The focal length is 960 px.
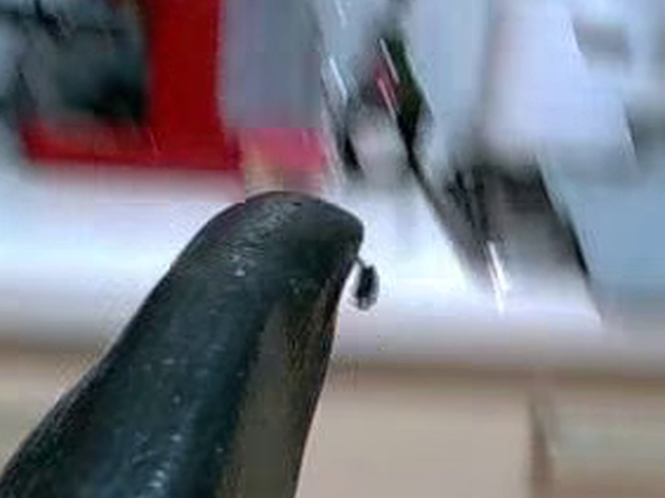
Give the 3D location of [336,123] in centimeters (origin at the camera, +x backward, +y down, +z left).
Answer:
(-101.9, -13.4, -0.4)

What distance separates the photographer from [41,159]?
915mm

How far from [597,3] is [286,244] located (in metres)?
0.83

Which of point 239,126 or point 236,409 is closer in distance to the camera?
point 236,409

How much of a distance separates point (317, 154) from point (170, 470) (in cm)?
70.3

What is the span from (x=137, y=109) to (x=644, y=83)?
1.726 feet

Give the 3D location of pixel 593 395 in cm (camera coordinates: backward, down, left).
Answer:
(-62.4, 9.7, -17.2)

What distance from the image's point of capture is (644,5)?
853 mm

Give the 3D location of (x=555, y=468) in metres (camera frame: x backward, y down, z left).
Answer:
(-0.637, 0.146, -0.149)

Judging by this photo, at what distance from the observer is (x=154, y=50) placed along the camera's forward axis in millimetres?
896

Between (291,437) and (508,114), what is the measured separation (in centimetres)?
85.0

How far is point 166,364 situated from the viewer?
0.224 ft

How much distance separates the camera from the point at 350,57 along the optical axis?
3.479 feet

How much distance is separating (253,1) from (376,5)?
20.8cm

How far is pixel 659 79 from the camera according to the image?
0.89 metres

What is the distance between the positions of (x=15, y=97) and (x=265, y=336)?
929mm

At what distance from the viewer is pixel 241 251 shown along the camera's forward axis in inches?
3.26

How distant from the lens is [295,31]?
92.5cm

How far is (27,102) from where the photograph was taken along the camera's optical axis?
37.30 inches
